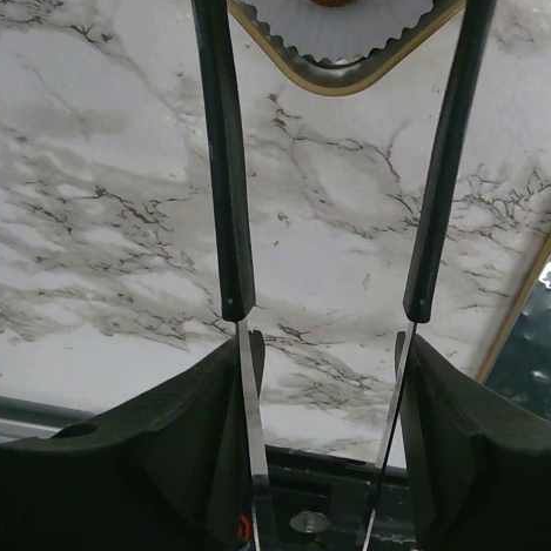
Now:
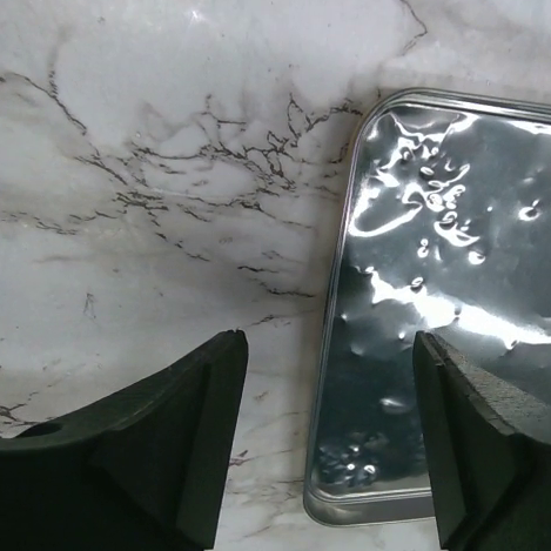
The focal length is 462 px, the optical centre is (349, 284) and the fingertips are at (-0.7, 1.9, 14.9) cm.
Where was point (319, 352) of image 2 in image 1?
[501, 334]
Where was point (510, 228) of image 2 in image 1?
out of view
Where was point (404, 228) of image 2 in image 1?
out of view
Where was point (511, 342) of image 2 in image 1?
out of view
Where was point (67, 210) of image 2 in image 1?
[372, 224]
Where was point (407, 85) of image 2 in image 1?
out of view
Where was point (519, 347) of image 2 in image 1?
out of view
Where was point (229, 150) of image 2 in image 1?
[483, 199]
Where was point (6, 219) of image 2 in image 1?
[336, 225]
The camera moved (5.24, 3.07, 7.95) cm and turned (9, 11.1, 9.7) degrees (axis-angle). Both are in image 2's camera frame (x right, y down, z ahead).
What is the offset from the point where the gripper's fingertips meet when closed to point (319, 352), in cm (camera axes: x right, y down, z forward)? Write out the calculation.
Match in image 1: (501, 334)
Lens distortion: small
With the camera's turn undone = (501, 334) rotated by (-9, -11.1, -9.7) degrees = (421, 386)
Parallax in x = 421 − 319 = 102 px
Pixels from centre = 421 − 349 = 72 px
Depth = (focal length × move right − pixels from centre × move ahead) / parallax = (462 × 5.24 − 72 × 7.95) / 102 = (2420.88 − 572.4) / 102 = 1848.48 / 102 = 18.1 cm
Right of the camera = (x − centre x) × depth / focal length = (319 − 349) × 18.1 / 462 = -1.2 cm
Down from the camera = (y − centre y) × depth / focal length = (352 − 284) × 18.1 / 462 = 2.7 cm
From the fingertips = (right, down, depth) − fingertips = (-1.2, 2.7, 18.1) − (-0.7, 1.9, 14.9) = (-0.5, 0.8, 3.2) cm
If I closed now, would that point be between the fingertips? no
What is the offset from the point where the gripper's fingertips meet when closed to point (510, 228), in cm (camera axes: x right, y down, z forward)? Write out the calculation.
Match in image 1: out of view, so can't triangulate
Depth by eye ≈ 18.0 cm
Right of the camera = (x − centre x) × depth / focal length = (510 − 349) × 18.0 / 462 = 6.3 cm
Down from the camera = (y − centre y) × depth / focal length = (228 − 284) × 18.0 / 462 = -2.2 cm
From the fingertips = (right, down, depth) − fingertips = (6.3, -2.2, 18.0) − (-0.7, 1.9, 14.9) = (7.0, -4.1, 3.1) cm
If I closed now, would that point be between the fingertips? no
